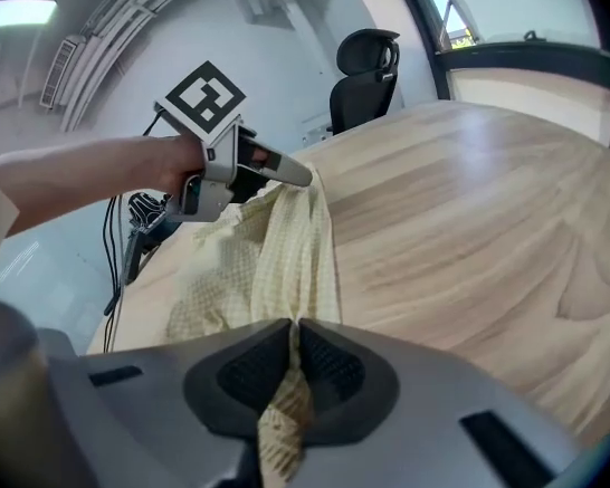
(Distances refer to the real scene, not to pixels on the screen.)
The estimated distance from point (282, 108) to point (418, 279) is 1.989 metres.
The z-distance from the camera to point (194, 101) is 0.091 metres.
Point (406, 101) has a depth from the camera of 0.668 metres.
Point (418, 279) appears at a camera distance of 0.100 metres.
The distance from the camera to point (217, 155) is 0.126 metres.
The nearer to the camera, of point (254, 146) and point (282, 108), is point (254, 146).
